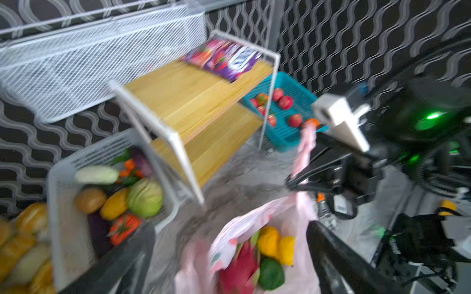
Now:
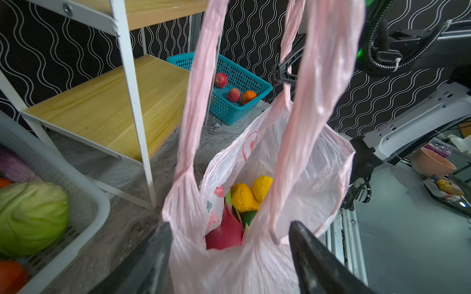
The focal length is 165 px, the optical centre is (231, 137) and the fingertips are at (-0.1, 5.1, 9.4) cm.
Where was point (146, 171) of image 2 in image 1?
[197, 196]
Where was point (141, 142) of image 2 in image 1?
[193, 184]
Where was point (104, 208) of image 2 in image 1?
[176, 207]
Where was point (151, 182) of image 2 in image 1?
[202, 201]
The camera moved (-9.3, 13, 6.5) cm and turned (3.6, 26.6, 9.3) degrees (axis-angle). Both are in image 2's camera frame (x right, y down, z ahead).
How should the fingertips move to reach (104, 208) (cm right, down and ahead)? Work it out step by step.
Same point in image 1: (176, 207)
Lens distortion: small
Corrected for the turn = (176, 207) rotated by (-3.6, -26.6, -9.3) degrees = (82, 264)
Parallax in y = 264 - 208 = 56 px
Pixels from centre = 264 - 137 = 127 px
Depth = (focal length * move down - pixels from centre * move ahead) / parallax = (165 * 13 - 127 * 6.5) / 56 = (2145 - 825.5) / 56 = 1319.5 / 56 = 23.6 cm
Right of the camera ~ -18.3 cm
Down from the camera ~ 9.6 cm
Offset = (right, down, depth) - fingertips = (-18.3, 9.6, 23.6) - (-0.1, 5.1, 9.4) = (-18.2, 4.5, 14.2) cm
Is that point where the fingertips would close? no
